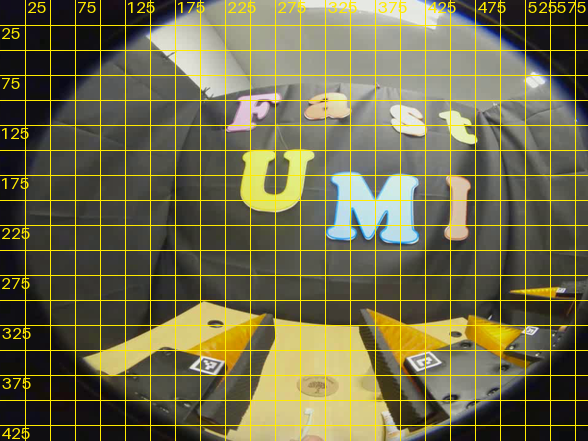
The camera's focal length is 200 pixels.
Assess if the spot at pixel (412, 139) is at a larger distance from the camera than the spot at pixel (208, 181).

no

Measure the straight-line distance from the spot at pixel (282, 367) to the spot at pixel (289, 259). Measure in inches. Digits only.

20.5

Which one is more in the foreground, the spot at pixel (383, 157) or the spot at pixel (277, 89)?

spot at pixel (383, 157)

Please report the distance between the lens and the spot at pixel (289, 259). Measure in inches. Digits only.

33.0

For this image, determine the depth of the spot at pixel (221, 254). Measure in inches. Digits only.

35.0

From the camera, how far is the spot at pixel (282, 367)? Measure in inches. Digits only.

14.9

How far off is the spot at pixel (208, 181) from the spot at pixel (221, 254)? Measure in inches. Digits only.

17.1

